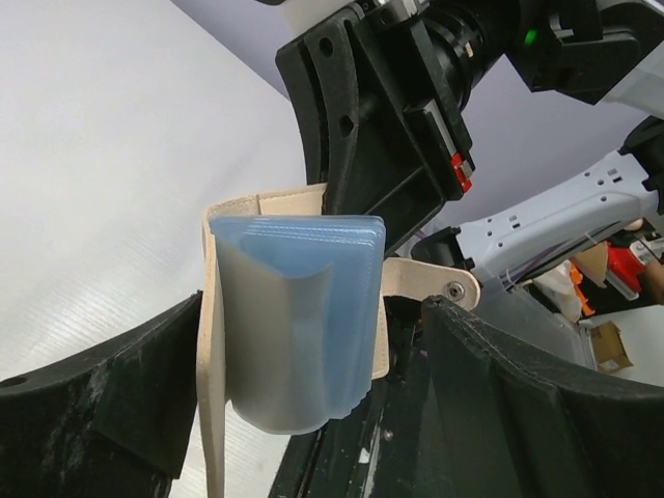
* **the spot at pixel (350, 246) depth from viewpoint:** 15 centimetres
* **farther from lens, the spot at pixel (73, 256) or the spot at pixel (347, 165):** The spot at pixel (73, 256)
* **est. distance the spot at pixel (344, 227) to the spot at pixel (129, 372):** 9 centimetres
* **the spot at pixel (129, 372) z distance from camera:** 9 centimetres
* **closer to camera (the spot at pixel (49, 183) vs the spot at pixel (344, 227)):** The spot at pixel (344, 227)
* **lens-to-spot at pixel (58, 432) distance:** 7 centimetres
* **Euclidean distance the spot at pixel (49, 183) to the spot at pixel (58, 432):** 41 centimetres
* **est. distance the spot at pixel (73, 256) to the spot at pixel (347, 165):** 31 centimetres
